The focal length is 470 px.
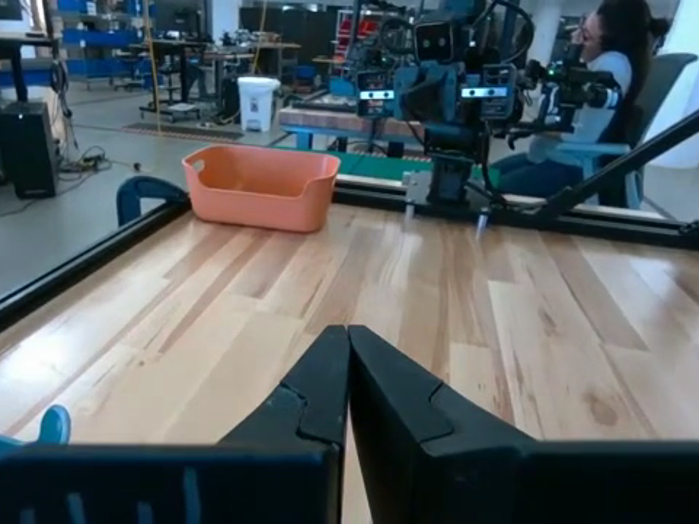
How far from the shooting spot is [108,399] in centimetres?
31.2

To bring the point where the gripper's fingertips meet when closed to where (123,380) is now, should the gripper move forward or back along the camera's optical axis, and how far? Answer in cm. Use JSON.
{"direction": "forward", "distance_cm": 22.1}

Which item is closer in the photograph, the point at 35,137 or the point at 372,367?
the point at 372,367

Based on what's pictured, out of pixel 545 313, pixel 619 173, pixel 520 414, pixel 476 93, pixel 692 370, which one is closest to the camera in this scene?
pixel 520 414

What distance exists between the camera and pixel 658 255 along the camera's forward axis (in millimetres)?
675

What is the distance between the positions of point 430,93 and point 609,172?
32.0 cm

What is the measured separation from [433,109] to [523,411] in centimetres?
33.0

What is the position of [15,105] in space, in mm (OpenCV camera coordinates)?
(-2342, -1101, 3083)

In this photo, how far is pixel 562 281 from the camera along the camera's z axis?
56.7 centimetres

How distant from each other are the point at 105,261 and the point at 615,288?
57.4cm

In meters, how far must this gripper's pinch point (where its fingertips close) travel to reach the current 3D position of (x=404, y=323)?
0.34

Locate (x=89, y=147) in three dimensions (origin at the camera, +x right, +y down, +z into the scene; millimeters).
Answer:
(-2523, -1113, 4350)

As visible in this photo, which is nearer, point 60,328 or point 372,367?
point 372,367

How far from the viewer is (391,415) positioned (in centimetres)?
7.0

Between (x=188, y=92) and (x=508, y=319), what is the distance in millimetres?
5848

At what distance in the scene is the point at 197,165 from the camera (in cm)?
65.5

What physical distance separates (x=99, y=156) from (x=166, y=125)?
1.50 metres

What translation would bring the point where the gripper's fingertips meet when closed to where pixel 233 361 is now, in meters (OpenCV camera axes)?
(-0.092, 0.059, 0.258)

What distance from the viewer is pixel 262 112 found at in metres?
5.41

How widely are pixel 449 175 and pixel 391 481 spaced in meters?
0.68

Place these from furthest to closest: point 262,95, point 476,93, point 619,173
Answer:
point 262,95, point 619,173, point 476,93

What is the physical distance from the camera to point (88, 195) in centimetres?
328.3

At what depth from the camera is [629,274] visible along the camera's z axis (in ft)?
1.98

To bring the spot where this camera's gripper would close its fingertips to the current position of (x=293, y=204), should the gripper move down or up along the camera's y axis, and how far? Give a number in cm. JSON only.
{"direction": "up", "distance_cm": 9.4}

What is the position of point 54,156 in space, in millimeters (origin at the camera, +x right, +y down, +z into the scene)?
(-2136, -767, 3218)

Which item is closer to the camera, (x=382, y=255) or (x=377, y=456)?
(x=377, y=456)

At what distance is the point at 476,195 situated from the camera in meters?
0.76
